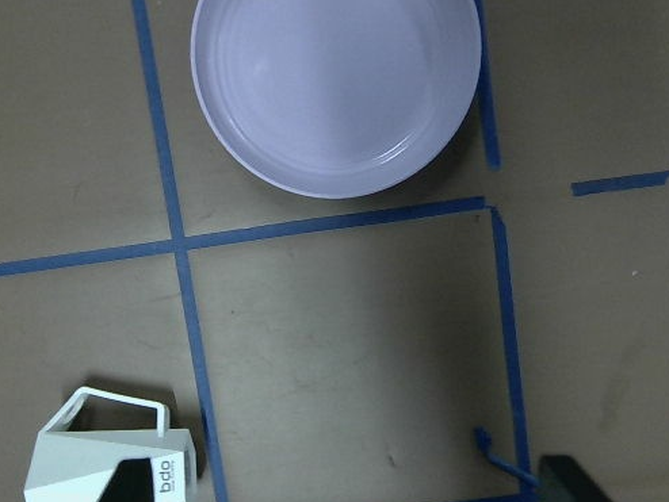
The point at column 508, row 290 sits 484 millimetres from the camera.
The z-distance from the camera to the point at column 371, row 202 is 471 millimetres.
Straight-line distance, the point at column 241, row 429 to the point at column 371, row 202: 206 millimetres.
The camera sees the point at column 6, row 158 at a depth of 457 millimetres.
As far as I can tell, the point at column 241, row 429 is 495 millimetres from the camera.
The point at column 281, row 371 lies at roughly 489 millimetres from the camera.
From the lens, the point at column 413, row 134 is about 458 millimetres away.
